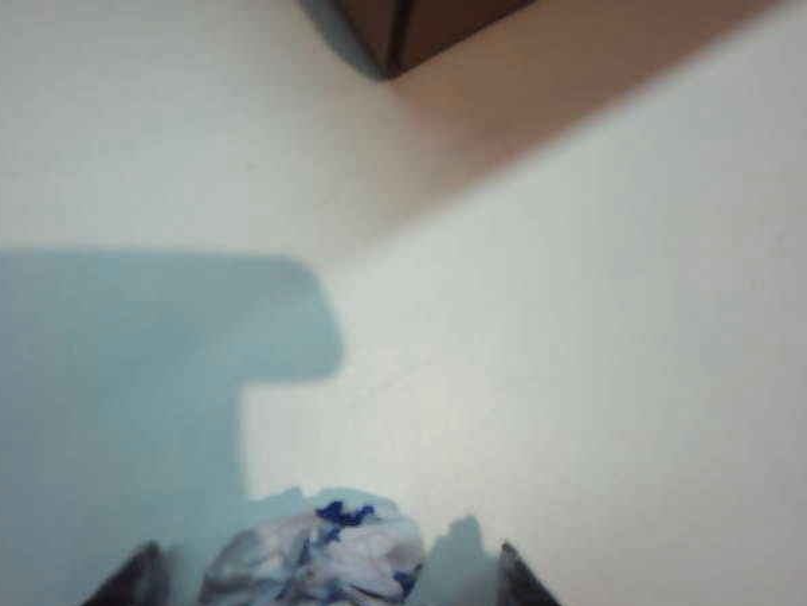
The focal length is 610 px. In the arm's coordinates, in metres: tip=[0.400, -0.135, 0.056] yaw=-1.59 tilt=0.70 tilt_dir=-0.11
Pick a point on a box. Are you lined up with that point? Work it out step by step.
Box: pixel (404, 23)
Going straight down, the gripper lands at: (329, 568)
Error right in the picture ≈ 0.010 m
Error up in the picture ≈ 0.092 m
Picture right, in the arm's axes = (cos(yaw), sin(yaw)) = (cos(-1.59), sin(-1.59)) = (-0.019, -1.000)
Picture up, in the arm's axes = (-sin(yaw), cos(yaw)) = (1.000, -0.019)
Move = error right * picture right + error up * picture up = 0.010 * (-0.019, -1.000) + 0.092 * (1.000, -0.019) = (0.092, -0.012) m
New position = tip + move = (0.400, -0.135) + (0.092, -0.012) = (0.492, -0.147) m
Distance to move = sqrt(0.092^2 + (-0.012)^2) = 0.093 m
Lined up (within 0.02 m)? 0.093 >= 0.02, so no
